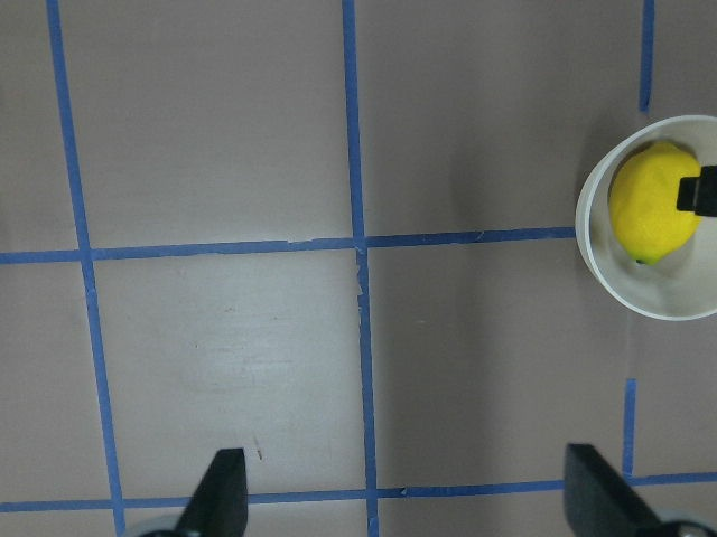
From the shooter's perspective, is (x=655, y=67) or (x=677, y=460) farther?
(x=677, y=460)

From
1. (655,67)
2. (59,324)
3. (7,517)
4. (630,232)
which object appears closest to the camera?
(630,232)

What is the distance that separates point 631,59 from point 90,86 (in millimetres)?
447

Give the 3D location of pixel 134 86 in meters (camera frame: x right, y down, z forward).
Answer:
(-0.187, -0.152, 0.429)

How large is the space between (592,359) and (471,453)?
0.140m

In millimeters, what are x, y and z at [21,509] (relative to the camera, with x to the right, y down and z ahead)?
(-324, 228, 492)

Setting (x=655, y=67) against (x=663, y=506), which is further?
(x=663, y=506)

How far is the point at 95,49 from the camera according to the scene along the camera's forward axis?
42.4cm

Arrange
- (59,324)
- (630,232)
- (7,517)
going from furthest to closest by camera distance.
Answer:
(7,517), (59,324), (630,232)

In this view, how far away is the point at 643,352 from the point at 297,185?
34.3 centimetres

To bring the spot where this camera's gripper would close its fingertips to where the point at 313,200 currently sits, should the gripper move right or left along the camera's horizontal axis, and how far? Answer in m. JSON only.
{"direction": "left", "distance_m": 0.054}

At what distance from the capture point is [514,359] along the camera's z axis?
1.537 feet

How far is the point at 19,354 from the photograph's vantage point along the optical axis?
466mm

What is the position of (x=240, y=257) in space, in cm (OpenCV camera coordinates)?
(-10.6, -1.1, 45.3)

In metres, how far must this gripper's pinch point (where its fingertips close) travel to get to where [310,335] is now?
0.310

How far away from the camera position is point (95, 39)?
0.423 m

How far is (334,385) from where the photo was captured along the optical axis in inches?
18.59

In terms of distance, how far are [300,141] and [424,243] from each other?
0.446 feet

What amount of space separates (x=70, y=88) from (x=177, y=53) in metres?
0.095

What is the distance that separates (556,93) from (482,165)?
83 mm

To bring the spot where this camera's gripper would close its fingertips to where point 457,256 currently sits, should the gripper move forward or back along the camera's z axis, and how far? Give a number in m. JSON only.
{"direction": "forward", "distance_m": 0.292}

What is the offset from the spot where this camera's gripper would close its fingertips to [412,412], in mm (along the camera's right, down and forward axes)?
(35, 73, 316)

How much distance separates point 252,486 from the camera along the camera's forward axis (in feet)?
1.603

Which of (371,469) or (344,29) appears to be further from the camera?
(371,469)

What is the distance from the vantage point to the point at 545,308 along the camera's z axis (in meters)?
0.461

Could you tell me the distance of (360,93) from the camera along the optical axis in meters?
0.430

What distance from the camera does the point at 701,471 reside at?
48.8 cm
